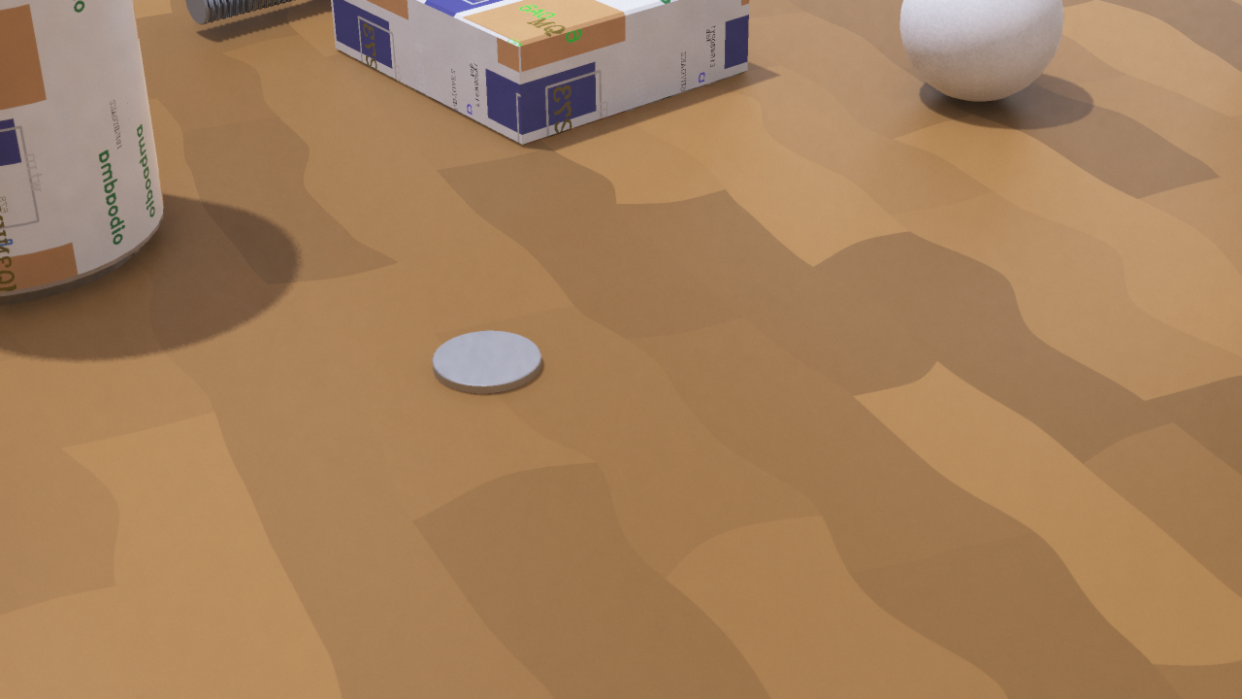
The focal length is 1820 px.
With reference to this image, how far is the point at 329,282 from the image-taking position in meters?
0.379

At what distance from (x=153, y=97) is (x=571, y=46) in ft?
0.370

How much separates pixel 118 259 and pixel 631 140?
5.01 inches

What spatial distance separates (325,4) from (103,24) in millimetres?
172

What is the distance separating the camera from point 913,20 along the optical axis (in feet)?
1.456

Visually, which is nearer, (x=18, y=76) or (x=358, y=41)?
(x=18, y=76)

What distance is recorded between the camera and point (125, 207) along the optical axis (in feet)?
1.235

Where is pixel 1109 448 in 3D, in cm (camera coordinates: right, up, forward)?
(8.6, -1.7, 32.2)

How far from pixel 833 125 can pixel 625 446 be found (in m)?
0.151

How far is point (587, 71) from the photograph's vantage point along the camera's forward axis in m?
0.441

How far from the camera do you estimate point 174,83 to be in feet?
1.556

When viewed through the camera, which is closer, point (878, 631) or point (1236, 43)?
point (878, 631)

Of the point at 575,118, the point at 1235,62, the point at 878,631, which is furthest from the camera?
the point at 1235,62

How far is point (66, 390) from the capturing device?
34.2 cm

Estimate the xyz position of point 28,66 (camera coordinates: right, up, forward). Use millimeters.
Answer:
(-113, 54, 347)

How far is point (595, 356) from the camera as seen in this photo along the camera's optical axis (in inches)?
13.81

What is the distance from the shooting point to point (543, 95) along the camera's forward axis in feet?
1.427
